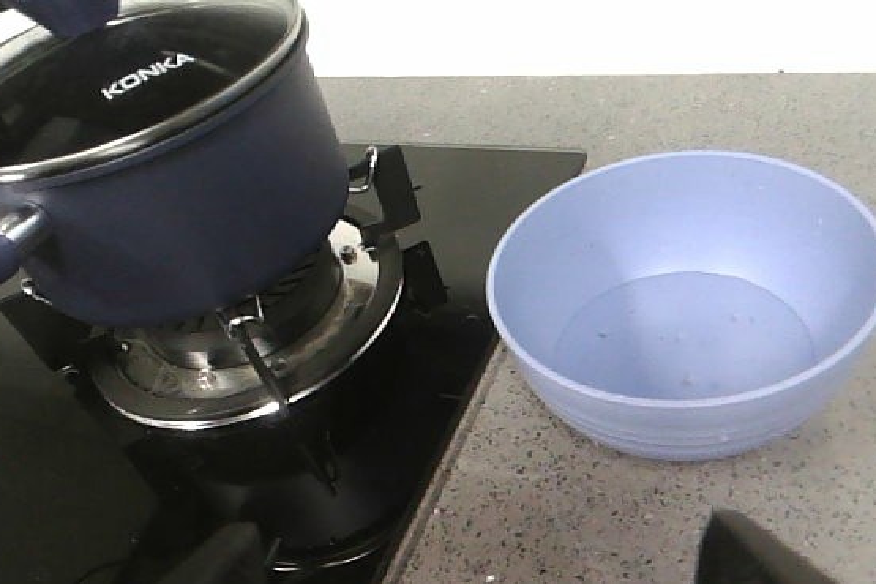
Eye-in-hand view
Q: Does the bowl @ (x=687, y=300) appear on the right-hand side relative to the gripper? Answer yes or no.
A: Yes.
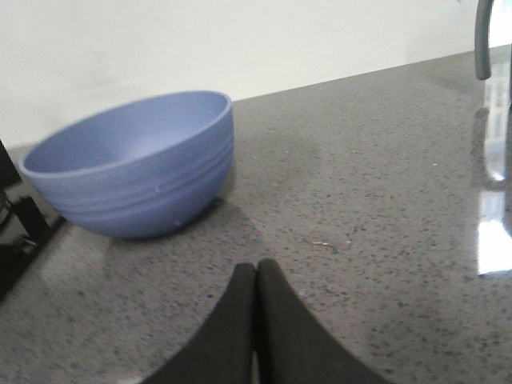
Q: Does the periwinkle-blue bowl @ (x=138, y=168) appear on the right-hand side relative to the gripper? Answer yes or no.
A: No.
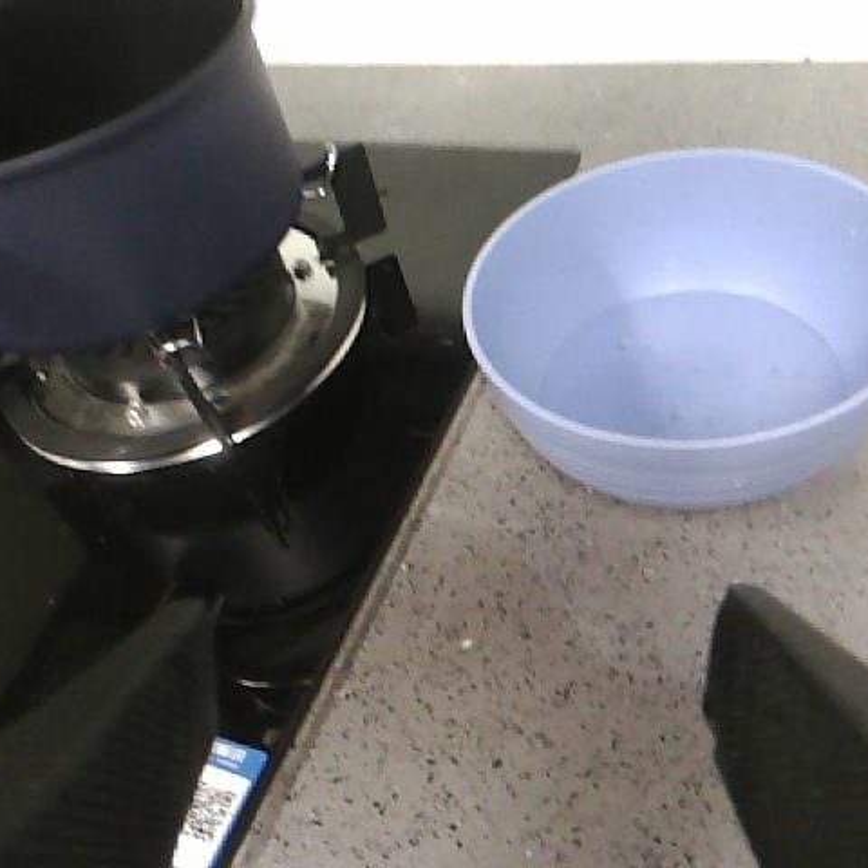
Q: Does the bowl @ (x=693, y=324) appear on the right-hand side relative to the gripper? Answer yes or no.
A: Yes.
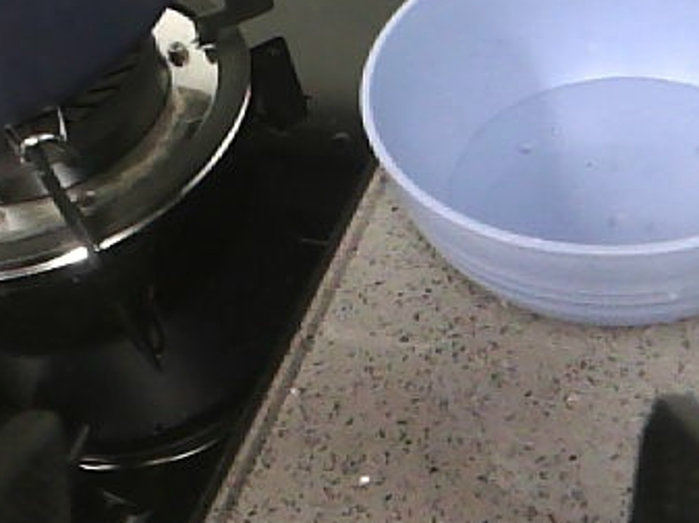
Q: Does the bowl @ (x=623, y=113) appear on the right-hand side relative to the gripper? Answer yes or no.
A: Yes.
